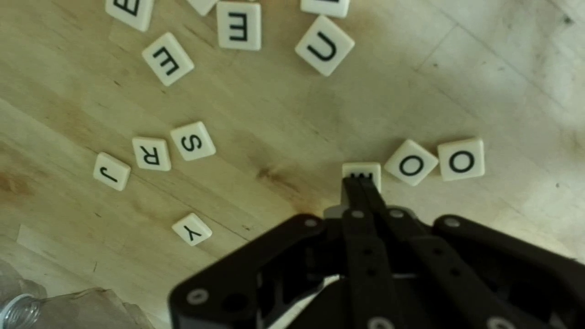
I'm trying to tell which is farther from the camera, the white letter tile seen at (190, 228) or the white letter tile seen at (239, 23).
the white letter tile seen at (190, 228)
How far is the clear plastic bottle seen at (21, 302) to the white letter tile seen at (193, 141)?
~20.4 cm
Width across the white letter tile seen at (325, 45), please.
~1.9 cm
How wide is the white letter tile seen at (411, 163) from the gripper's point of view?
~2.0 cm
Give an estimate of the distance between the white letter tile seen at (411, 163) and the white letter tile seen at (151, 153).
~13.7 cm
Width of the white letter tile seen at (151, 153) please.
~2.0 cm
